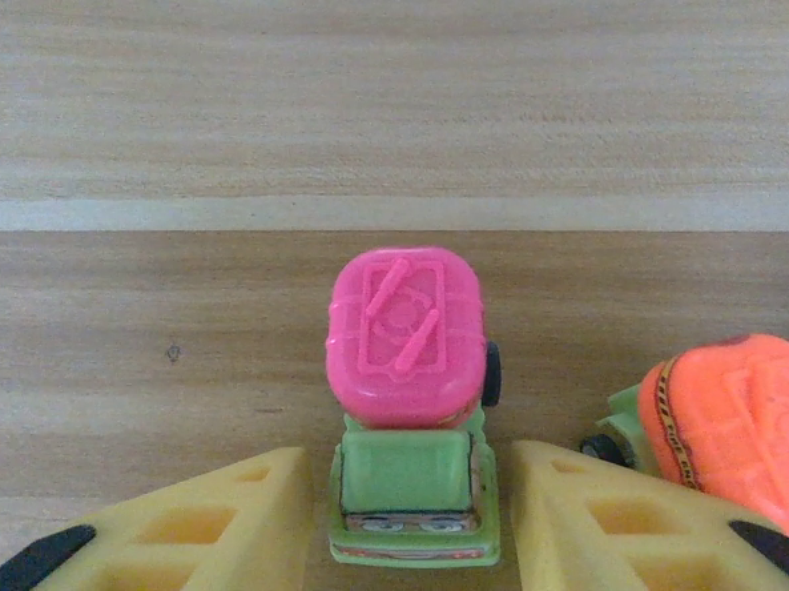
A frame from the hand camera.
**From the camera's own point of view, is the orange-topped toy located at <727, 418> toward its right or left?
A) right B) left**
A)

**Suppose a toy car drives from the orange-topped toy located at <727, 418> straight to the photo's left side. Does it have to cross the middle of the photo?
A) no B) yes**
B)

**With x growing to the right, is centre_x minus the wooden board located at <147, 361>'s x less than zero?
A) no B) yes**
A)

